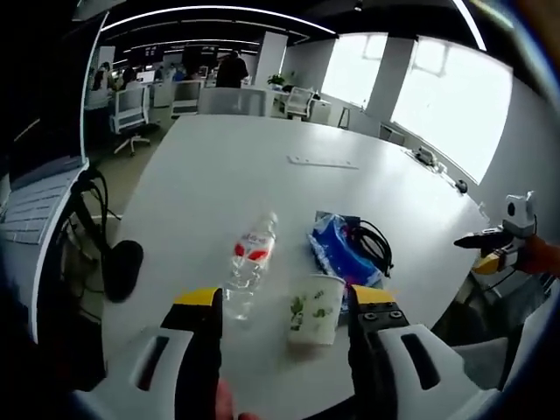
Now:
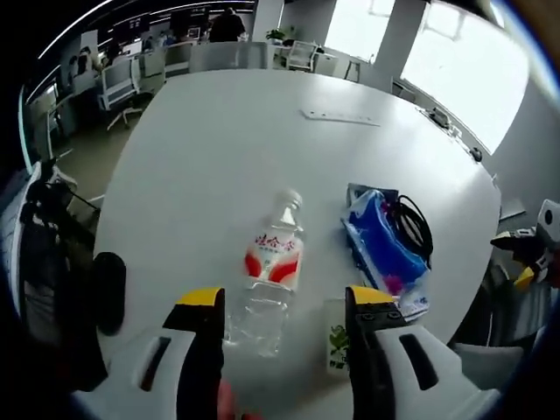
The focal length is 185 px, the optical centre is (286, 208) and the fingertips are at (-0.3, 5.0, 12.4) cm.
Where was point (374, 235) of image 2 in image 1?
[333, 248]
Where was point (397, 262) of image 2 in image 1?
[352, 266]
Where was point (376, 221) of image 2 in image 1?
[334, 237]
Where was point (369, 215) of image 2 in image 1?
[329, 232]
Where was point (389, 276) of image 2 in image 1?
[346, 278]
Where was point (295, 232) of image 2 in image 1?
[269, 233]
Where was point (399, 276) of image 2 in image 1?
[355, 278]
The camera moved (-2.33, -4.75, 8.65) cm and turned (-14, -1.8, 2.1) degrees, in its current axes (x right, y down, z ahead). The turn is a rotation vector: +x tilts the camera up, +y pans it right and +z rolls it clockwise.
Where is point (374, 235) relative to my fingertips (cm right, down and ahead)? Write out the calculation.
Match in image 1: (333, 248)
Lens distortion: too large to triangulate
Depth ≈ 20.8 cm
Right of the camera ≈ 10.8 cm
Down from the camera ≈ 3.3 cm
From the fingertips = (right, down, depth) - fingertips = (10.8, 3.3, 20.8) - (-0.3, 5.0, 12.4) = (11.1, -1.7, 8.4) cm
Between the fingers? no
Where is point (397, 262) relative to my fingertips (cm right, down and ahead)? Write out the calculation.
Match in image 1: (352, 266)
Lens distortion: too large to triangulate
Depth ≈ 18.7 cm
Right of the camera ≈ 13.4 cm
Down from the camera ≈ 6.4 cm
From the fingertips = (right, down, depth) - fingertips = (13.4, 6.4, 18.7) - (-0.3, 5.0, 12.4) = (13.7, 1.4, 6.3) cm
Between the fingers? no
